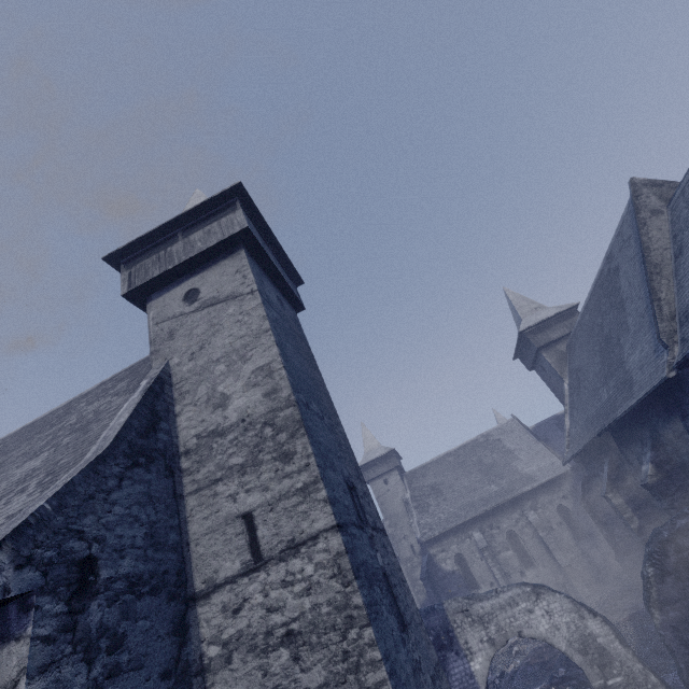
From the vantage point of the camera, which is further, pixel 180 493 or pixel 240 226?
pixel 240 226

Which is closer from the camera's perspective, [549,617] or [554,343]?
[549,617]

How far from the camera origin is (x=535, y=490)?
1074 inches

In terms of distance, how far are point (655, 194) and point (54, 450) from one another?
768 inches

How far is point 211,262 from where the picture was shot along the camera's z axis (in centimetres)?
923

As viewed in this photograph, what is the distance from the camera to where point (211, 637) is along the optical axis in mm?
5027

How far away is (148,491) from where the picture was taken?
18.2ft

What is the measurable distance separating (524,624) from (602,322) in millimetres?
12848

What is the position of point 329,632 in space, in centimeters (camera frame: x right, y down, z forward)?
(-19, 385, 461)

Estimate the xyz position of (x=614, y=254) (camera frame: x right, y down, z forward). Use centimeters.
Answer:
(1166, -389, 1489)

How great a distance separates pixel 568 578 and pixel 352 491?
2579cm

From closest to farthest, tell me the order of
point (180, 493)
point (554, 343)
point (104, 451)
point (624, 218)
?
point (104, 451)
point (180, 493)
point (624, 218)
point (554, 343)

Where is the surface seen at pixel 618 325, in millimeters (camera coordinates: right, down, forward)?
(11122, -765, 13984)

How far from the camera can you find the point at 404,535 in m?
30.9

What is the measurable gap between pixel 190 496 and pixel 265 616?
2374mm

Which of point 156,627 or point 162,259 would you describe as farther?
point 162,259

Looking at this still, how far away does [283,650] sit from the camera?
468cm

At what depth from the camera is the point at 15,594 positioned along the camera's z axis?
342 centimetres

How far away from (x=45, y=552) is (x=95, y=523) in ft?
2.22

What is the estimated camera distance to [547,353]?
2345cm

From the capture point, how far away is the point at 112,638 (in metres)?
4.02

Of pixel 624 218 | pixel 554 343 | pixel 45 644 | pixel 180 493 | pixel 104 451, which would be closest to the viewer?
pixel 45 644

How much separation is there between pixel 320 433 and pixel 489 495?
27.0 meters
